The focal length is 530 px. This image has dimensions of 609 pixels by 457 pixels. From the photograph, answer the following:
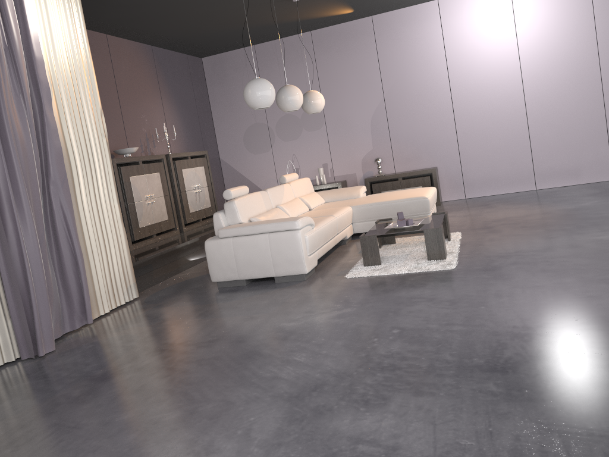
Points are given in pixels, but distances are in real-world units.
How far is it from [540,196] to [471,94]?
5.98 ft

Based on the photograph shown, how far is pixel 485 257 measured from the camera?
4272 millimetres

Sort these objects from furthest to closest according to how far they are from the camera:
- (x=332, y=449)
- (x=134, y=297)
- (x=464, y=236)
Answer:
(x=464, y=236) > (x=134, y=297) > (x=332, y=449)

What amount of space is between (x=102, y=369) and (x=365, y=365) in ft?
5.27

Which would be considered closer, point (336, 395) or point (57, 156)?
point (336, 395)

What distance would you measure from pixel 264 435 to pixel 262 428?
0.20 ft

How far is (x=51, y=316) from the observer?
367 cm

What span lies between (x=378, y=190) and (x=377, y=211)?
2027 mm

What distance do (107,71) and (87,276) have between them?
3373 mm

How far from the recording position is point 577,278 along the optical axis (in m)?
3.34

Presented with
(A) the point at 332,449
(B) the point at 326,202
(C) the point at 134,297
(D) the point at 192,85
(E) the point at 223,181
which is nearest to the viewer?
(A) the point at 332,449

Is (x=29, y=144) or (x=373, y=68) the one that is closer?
(x=29, y=144)

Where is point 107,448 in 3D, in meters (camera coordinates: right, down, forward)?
(-0.80, 1.01, 2.16)

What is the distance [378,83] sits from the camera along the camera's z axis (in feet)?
27.0

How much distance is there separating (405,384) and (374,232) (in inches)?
98.2

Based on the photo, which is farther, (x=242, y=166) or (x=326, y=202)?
(x=242, y=166)

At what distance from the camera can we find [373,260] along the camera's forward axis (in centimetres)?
457

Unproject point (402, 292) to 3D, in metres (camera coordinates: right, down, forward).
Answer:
(0.68, 0.63, 3.68)

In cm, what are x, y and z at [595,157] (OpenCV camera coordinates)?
(410, -64, 744)

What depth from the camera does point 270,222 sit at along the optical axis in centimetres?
453

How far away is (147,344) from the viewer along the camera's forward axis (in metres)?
3.47

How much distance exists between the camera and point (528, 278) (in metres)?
3.52

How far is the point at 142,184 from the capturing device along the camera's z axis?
252 inches
